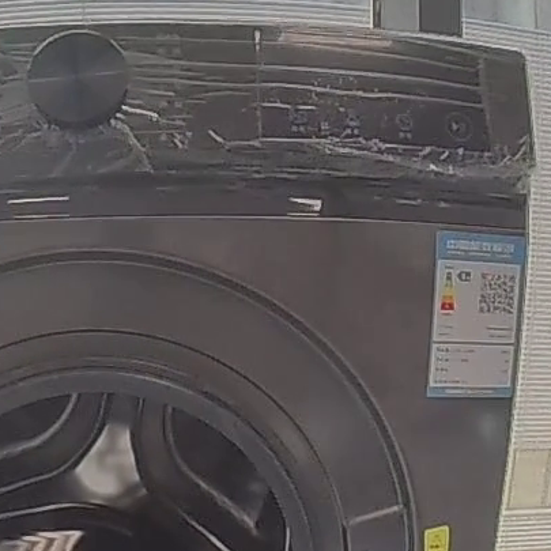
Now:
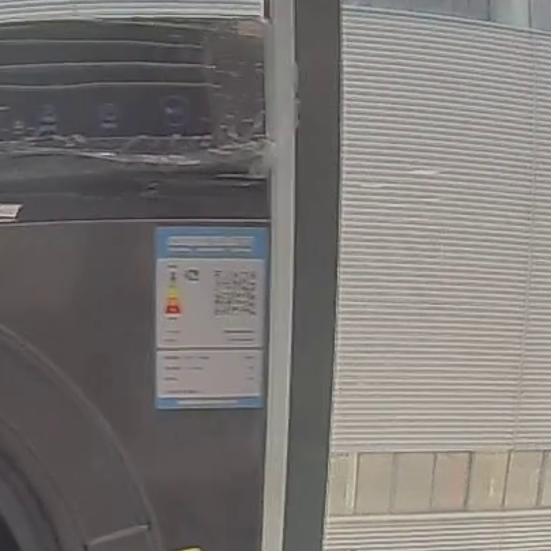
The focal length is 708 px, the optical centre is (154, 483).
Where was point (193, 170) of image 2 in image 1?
[474, 182]
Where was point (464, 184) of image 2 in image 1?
out of view
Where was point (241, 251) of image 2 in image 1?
[504, 256]
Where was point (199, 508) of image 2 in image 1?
[452, 488]
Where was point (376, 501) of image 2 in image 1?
hidden
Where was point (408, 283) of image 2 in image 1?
hidden
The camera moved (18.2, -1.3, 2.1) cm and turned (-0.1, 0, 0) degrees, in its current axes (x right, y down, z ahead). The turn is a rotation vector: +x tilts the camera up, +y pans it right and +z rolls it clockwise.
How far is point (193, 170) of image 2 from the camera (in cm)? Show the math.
Match in image 1: (474, 182)
Lens distortion: too large to triangulate
Estimated depth ≈ 39.0 cm
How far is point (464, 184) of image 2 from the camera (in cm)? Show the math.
Match in image 1: out of view, so can't triangulate
Estimated depth ≈ 100.7 cm
